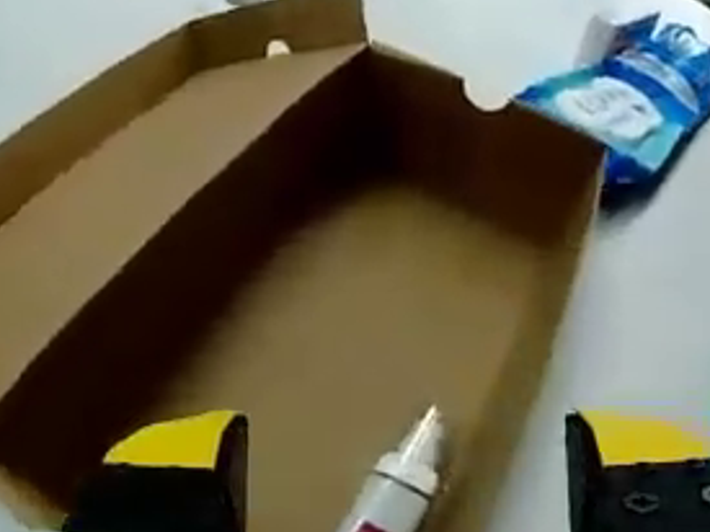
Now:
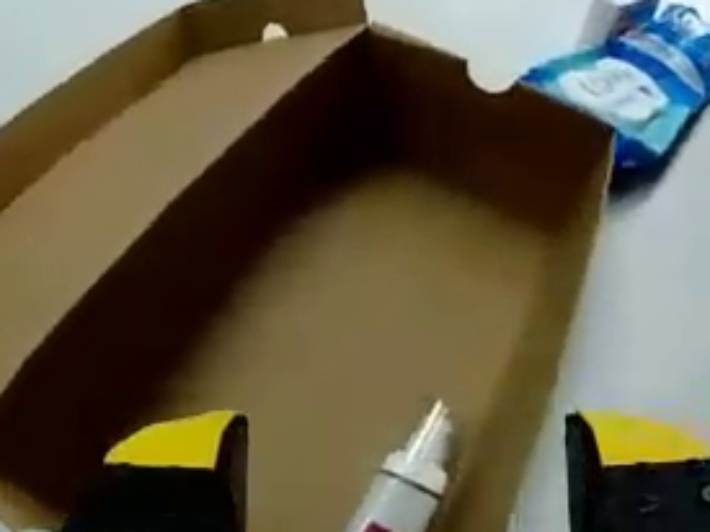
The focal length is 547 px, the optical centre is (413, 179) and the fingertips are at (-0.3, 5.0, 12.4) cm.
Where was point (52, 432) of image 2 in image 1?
[57, 428]
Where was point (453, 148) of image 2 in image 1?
[449, 164]
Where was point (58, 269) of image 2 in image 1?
[63, 276]
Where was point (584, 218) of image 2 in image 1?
[576, 232]
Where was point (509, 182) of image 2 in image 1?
[504, 197]
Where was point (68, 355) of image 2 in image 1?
[72, 356]
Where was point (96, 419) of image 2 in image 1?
[100, 417]
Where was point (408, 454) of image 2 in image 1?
[401, 456]
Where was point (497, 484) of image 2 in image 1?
[484, 487]
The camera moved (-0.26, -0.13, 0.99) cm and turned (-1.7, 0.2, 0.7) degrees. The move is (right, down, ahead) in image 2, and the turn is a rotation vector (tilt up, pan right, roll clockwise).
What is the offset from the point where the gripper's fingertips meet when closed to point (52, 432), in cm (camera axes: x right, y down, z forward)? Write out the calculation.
Match in image 1: (57, 428)
Lens distortion: large, but it mostly cancels out here
Corrected for the turn = (57, 428) rotated by (1.7, -0.2, -0.7) degrees = (62, 413)
Parallax in y = 413 - 432 = -19 px
Pixels from centre = 413 - 179 = 234 px
Depth = (focal length · move down - pixels from centre · move ahead) / parallax = (547 · (-0.13) - 234 · 0.99) / (-19) = (-71.11 - 231.66) / (-19) = -302.77 / (-19) = 15.9 cm
Right of the camera ≈ -13.8 cm
Down from the camera ≈ 9.7 cm
Offset = (right, down, depth) - fingertips = (-13.8, 9.7, 15.9) - (-0.3, 5.0, 12.4) = (-13.5, 4.7, 3.5) cm
Is that point where the fingertips would close? no
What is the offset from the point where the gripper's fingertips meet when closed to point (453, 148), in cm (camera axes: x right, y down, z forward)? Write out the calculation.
Match in image 1: (449, 164)
Lens distortion: small
Corrected for the turn = (449, 164) rotated by (1.7, -0.2, -0.7) degrees = (447, 147)
Parallax in x = 447 - 453 = -6 px, too small to triangulate
Depth by eye ≈ 32.6 cm
Right of the camera = (x - centre x) · depth / focal length = (453 - 413) · 32.6 / 547 = 2.4 cm
Down from the camera = (y - centre y) · depth / focal length = (148 - 179) · 32.6 / 547 = -1.8 cm
Offset = (right, down, depth) - fingertips = (2.4, -1.8, 32.6) - (-0.3, 5.0, 12.4) = (2.7, -6.8, 20.2) cm
Is that point where the fingertips would close? no
